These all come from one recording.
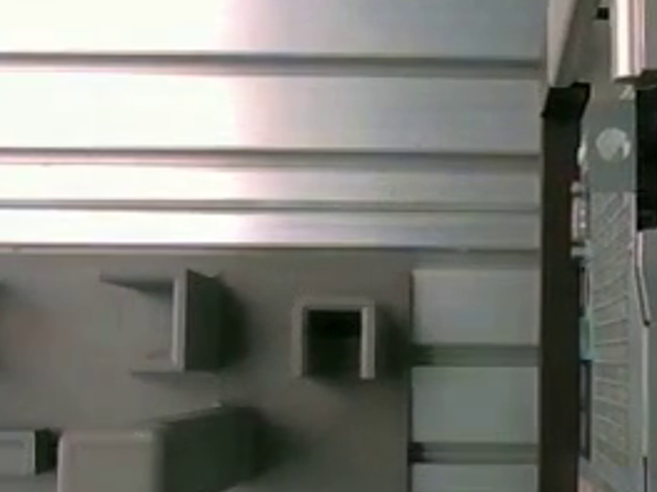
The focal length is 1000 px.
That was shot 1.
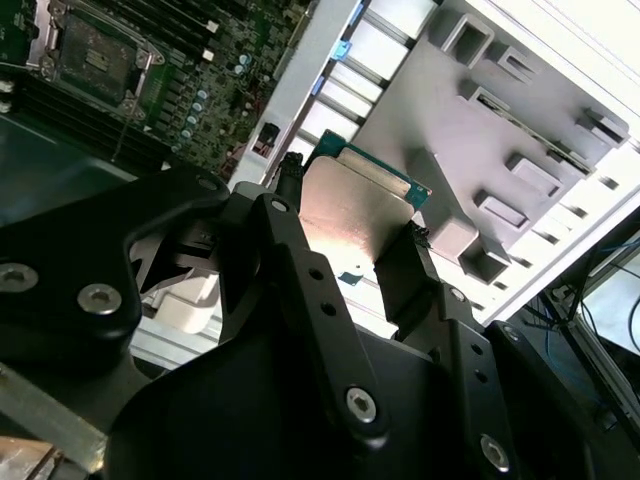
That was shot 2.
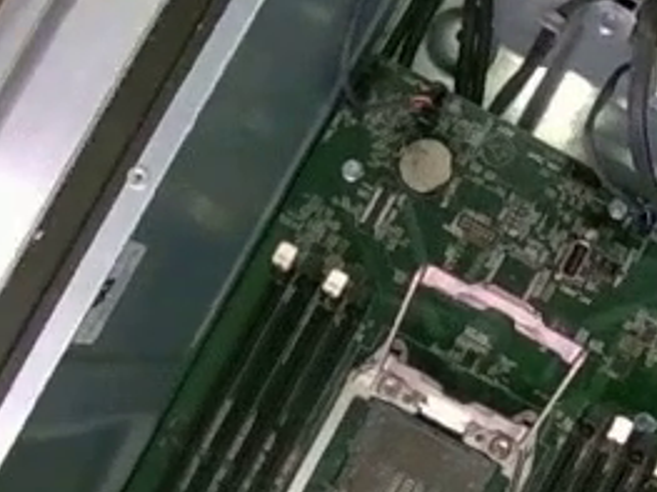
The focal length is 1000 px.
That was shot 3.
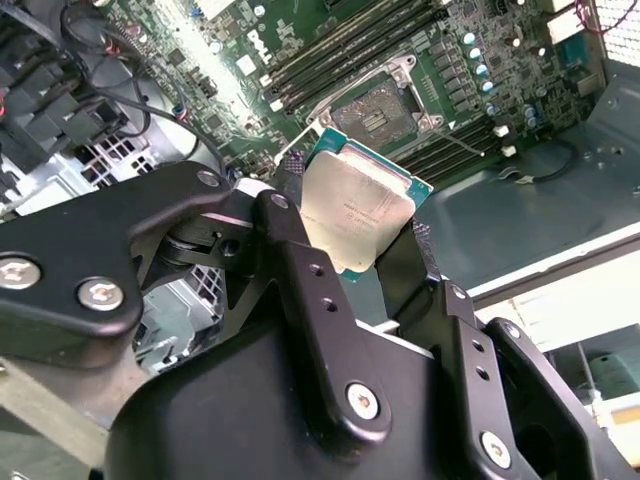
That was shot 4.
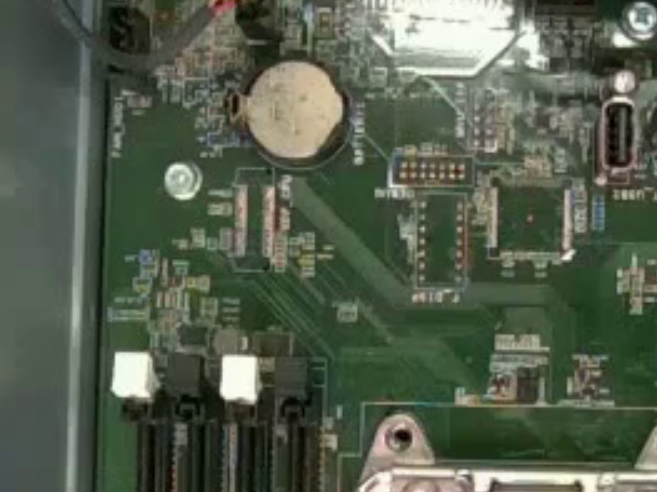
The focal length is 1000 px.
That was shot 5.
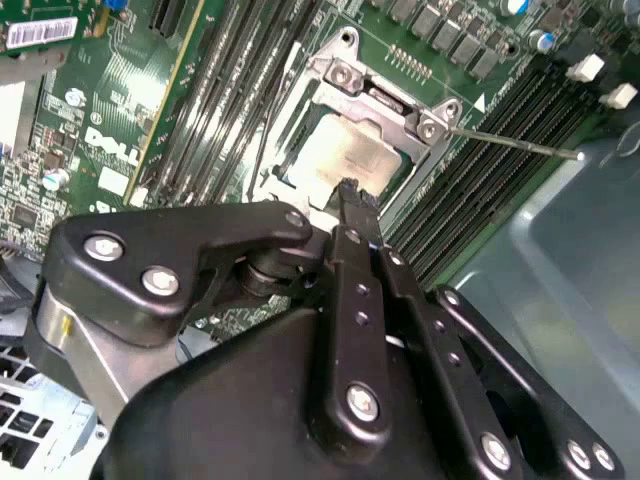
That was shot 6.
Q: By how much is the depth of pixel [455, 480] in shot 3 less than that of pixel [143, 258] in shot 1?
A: 6.6 centimetres
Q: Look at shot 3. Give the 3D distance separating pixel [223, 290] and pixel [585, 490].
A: 15.1 centimetres
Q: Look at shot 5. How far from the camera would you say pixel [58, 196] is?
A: 20.2 centimetres
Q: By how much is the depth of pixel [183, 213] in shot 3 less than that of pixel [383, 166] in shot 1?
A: 12.6 centimetres
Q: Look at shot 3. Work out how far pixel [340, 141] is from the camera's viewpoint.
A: 38.0 centimetres
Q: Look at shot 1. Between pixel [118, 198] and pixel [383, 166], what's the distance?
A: 11.0 centimetres
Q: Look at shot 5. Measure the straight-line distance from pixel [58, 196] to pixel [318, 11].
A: 6.4 centimetres
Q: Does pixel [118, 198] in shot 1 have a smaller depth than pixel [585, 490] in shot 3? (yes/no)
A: No
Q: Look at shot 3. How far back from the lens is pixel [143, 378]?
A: 33.5 centimetres
